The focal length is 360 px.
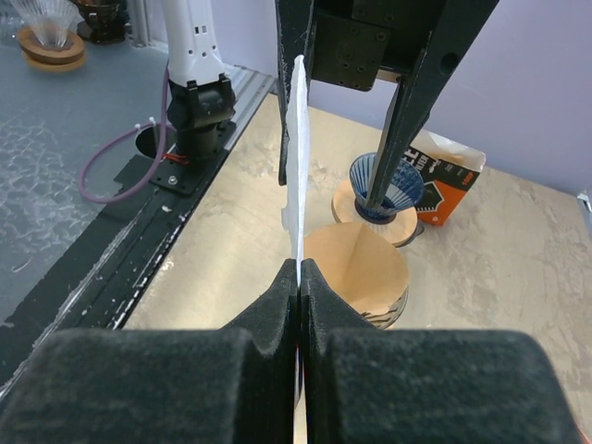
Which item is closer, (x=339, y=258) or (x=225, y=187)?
(x=339, y=258)

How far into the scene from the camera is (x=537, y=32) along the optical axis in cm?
62.0

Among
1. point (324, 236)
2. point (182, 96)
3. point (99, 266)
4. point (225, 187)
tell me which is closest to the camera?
point (324, 236)

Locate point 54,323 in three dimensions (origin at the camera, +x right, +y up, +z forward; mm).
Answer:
(-283, -110, 409)

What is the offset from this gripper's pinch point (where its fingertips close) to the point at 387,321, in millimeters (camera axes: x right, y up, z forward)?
(73, -65, 159)

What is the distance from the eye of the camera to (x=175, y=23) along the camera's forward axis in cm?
43.8

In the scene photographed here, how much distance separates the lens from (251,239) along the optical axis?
54.3 cm

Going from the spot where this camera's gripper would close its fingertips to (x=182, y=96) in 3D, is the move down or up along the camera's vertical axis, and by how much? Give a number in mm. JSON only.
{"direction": "up", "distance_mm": 194}

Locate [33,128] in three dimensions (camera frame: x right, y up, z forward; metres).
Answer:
(-0.435, 0.160, 0.582)

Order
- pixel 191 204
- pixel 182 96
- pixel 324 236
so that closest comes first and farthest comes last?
pixel 324 236
pixel 182 96
pixel 191 204

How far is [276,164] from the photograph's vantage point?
0.650 meters

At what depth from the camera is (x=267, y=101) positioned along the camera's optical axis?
2.515 feet

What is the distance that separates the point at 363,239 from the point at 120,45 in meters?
0.728

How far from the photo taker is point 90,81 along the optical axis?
0.679 metres

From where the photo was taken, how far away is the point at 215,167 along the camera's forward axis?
24.16 inches

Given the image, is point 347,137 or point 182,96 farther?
point 347,137

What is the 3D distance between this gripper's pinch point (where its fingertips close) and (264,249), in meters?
0.391

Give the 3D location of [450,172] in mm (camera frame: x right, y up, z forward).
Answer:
(224, 82, 549)

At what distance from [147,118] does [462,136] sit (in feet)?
2.119

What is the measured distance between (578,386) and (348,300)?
38.5cm

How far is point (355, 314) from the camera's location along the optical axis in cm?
9.0

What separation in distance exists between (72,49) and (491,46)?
77.2 centimetres

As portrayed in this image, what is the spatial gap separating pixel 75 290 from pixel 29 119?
345 mm

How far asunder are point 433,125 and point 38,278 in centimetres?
75.8

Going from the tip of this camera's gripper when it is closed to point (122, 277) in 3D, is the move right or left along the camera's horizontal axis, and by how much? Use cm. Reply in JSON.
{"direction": "left", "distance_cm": 22.9}

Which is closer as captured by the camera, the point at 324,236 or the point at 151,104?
the point at 324,236

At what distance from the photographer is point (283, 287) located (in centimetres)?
10.8
